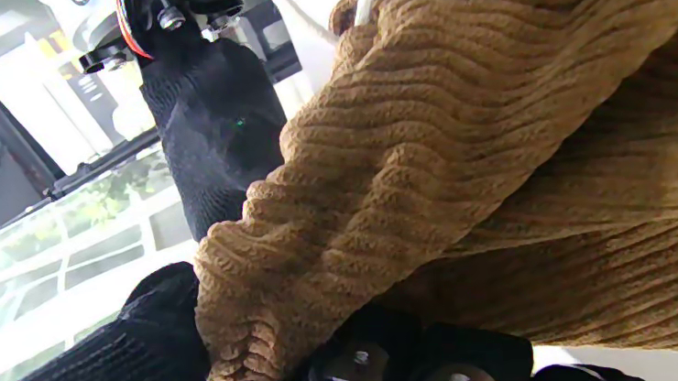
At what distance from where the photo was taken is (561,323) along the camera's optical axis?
0.10 m

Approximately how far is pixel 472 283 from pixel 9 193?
4.38 meters

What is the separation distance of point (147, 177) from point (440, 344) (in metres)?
1.18

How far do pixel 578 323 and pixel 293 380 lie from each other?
0.06 meters

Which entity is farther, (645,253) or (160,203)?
(160,203)

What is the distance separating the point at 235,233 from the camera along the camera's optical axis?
0.10 meters

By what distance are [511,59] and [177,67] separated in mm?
142

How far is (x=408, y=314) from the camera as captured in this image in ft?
0.35

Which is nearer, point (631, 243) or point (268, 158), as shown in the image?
point (631, 243)

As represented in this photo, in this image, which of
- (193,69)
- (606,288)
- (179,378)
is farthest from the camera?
(193,69)

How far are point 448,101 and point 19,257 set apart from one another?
3.951ft

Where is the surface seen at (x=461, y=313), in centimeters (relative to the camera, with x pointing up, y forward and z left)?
(-2.6, 10.6, -2.6)

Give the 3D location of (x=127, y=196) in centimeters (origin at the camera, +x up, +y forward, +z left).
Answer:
(-1.5, 112.5, 48.3)

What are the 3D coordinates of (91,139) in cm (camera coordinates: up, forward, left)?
(29.3, 291.9, 145.6)

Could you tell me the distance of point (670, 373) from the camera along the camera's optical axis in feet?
1.33

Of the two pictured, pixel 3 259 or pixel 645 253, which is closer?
pixel 645 253

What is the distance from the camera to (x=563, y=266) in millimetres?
106

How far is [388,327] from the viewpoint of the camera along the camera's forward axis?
0.329ft

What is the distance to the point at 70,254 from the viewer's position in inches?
39.28

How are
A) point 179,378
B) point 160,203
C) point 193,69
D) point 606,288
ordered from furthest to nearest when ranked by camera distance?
point 160,203
point 193,69
point 606,288
point 179,378

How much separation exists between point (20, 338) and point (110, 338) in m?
0.92

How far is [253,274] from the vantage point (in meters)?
0.09

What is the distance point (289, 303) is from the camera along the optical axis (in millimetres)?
94
